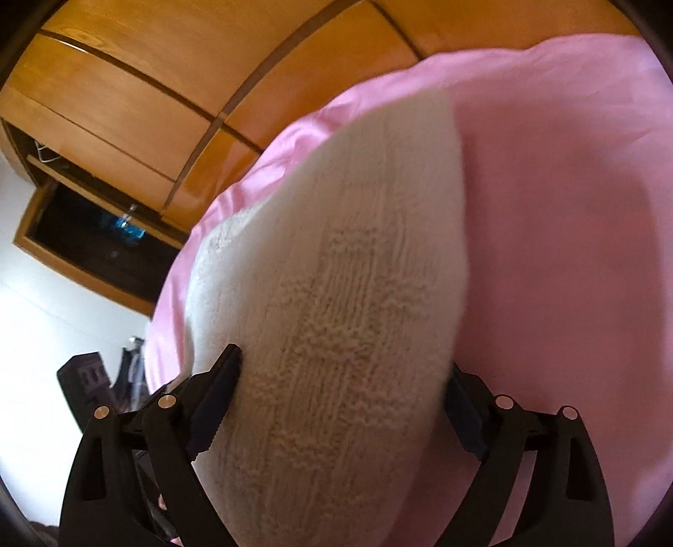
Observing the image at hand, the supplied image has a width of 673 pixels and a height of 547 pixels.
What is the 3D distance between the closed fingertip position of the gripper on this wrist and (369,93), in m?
0.34

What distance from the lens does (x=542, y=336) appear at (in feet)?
0.33

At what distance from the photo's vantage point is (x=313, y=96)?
0.36 metres

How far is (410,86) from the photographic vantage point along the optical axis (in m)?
0.25

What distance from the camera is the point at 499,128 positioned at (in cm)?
14.5

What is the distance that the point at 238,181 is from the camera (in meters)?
0.66

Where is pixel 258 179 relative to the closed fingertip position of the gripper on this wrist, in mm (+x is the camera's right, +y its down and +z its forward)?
(-142, -225, 323)

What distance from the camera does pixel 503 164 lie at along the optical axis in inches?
5.49

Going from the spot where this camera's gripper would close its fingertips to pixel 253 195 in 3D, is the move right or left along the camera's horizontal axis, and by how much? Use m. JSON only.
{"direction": "left", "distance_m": 0.149}

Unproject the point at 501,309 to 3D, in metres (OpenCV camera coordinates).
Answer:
(0.092, 0.016, 0.120)

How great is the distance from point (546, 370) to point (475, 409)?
6.3cm

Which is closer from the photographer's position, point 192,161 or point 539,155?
point 539,155

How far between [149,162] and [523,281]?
937 mm

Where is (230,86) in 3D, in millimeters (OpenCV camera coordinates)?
(-189, -354, 352)

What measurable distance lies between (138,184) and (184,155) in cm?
42.0

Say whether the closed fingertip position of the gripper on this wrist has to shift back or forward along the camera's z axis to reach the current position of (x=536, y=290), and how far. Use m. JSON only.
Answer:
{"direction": "back", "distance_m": 0.021}

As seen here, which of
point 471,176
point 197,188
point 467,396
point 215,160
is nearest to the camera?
point 467,396

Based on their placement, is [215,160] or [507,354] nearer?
[507,354]

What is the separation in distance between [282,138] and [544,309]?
0.46 m

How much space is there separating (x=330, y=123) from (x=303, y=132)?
0.211 feet

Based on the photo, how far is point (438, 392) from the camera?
9.5 centimetres

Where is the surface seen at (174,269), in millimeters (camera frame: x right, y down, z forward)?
(-497, -29, 704)

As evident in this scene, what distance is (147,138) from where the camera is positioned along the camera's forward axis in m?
0.50

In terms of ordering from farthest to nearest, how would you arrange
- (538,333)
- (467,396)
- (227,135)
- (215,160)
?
(215,160)
(227,135)
(538,333)
(467,396)

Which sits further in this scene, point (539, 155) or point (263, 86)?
point (263, 86)

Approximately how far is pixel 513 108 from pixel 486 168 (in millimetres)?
70

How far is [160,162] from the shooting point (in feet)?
2.00
